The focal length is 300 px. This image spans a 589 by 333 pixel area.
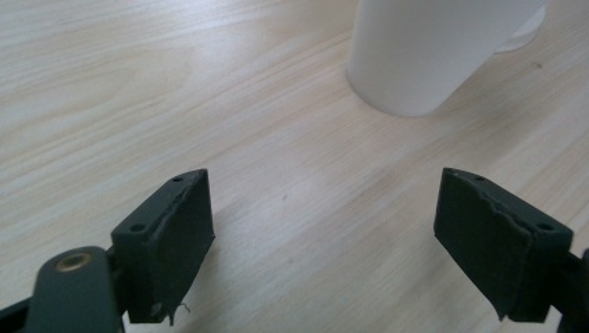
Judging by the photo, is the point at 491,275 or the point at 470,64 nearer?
the point at 491,275

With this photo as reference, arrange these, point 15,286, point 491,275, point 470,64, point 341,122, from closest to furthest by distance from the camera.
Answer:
point 491,275, point 15,286, point 470,64, point 341,122

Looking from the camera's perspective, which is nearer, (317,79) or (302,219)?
(302,219)

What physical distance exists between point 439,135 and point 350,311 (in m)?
0.096

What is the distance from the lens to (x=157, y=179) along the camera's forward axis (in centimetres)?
12.3

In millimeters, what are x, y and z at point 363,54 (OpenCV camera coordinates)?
(31, -52, 138)

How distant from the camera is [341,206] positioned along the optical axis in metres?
0.126

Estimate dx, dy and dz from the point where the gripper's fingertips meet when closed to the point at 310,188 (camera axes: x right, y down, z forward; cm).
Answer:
(-0.3, 0.2, 1.5)

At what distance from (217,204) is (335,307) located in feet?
0.194

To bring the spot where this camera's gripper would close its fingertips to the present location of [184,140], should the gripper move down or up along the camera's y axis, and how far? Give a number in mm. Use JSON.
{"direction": "up", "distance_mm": 19}

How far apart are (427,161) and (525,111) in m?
0.075

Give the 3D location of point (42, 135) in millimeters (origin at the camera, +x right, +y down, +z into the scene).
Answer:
(-107, -13, 127)

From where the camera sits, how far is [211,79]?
151 millimetres

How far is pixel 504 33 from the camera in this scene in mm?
108

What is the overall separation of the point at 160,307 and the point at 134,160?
8.1cm

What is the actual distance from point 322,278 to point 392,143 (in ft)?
0.235

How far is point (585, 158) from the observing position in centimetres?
15.4

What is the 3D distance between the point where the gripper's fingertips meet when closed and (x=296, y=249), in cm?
2.6

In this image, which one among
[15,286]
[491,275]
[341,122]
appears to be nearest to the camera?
[491,275]

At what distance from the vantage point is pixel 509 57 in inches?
7.30

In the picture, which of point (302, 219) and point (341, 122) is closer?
point (302, 219)

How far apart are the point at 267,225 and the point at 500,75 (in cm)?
16.4

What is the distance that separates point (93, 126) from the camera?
13.1 centimetres

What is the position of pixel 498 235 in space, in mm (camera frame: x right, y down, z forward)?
(48, 16, 71)

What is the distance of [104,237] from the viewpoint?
11.0 centimetres

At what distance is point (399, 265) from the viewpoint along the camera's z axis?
117 mm

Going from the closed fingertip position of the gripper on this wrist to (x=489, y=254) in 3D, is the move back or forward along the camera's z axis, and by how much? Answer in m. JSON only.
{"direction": "back", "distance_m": 0.039}
